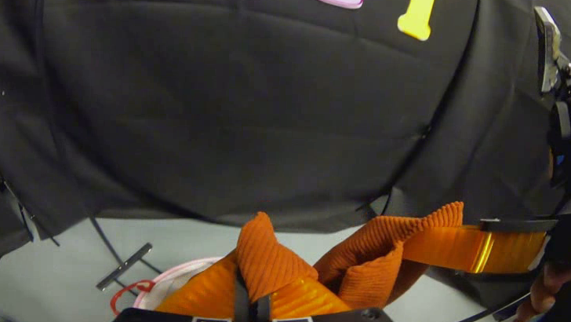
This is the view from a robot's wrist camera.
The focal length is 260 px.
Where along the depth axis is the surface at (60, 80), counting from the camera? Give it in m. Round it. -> I'd say 0.44 meters.
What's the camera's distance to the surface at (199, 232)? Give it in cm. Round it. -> About 103 centimeters.
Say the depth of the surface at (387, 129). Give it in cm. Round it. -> The surface at (387, 129) sits about 88 centimeters away.
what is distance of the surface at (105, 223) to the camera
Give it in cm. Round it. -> It's about 88 centimeters away.
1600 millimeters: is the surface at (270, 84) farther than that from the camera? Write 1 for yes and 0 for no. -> 0
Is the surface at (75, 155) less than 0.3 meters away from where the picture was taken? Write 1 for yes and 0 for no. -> 0
